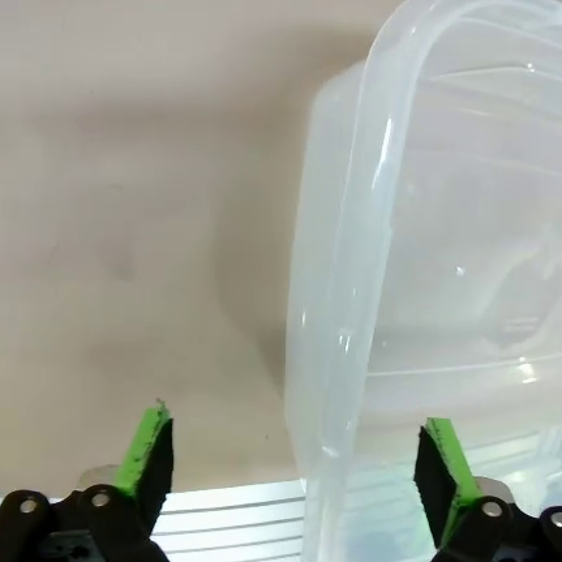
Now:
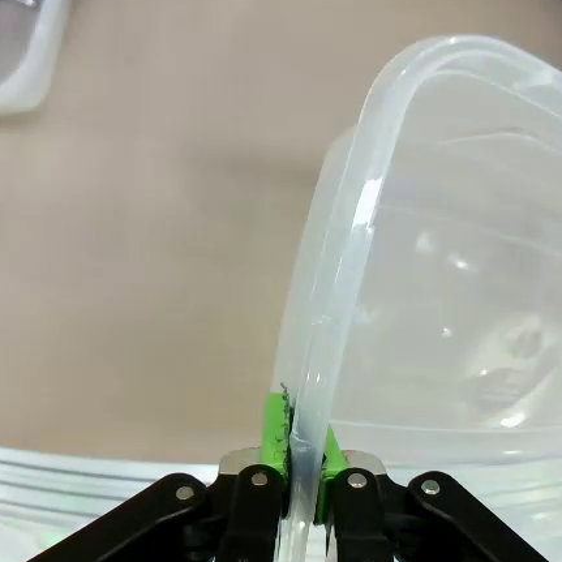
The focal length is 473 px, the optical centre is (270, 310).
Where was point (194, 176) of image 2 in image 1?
out of view
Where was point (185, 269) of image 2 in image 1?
out of view
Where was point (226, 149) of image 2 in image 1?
out of view
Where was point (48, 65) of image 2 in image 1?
out of view
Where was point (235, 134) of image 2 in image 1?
out of view
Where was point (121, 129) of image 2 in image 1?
out of view
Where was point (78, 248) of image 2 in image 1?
out of view
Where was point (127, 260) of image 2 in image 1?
out of view
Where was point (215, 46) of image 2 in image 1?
out of view
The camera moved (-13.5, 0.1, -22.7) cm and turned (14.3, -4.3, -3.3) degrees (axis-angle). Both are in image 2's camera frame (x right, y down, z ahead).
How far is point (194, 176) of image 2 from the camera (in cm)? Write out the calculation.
Match in image 1: out of view, so can't triangulate
Depth ≈ 36.8 cm
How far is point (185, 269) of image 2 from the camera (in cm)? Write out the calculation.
Match in image 1: out of view, so can't triangulate
Depth ≈ 37.7 cm
